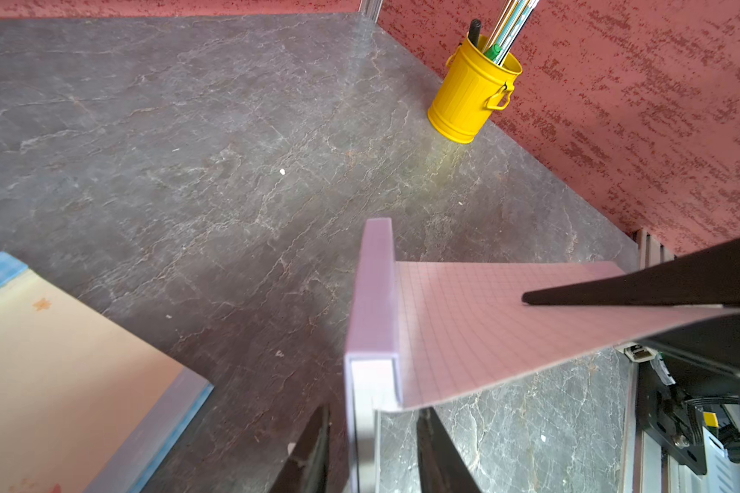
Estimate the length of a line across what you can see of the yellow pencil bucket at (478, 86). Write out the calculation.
True span ≈ 10.4 cm
Opposite edges: (443, 81), (505, 107)
Span in pixels = sqrt((505 - 443)^2 + (107 - 81)^2) = 67 px
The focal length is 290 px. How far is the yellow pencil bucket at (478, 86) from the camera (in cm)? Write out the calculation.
Depth = focal length * true span / span in pixels = 290 * 10.4 / 67 = 45.0 cm
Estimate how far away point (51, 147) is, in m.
0.235
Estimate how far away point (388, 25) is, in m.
0.679
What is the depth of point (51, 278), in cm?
19.2
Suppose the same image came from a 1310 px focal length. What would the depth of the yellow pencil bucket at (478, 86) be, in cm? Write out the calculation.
Depth = focal length * true span / span in pixels = 1310 * 10.4 / 67 = 203.3 cm
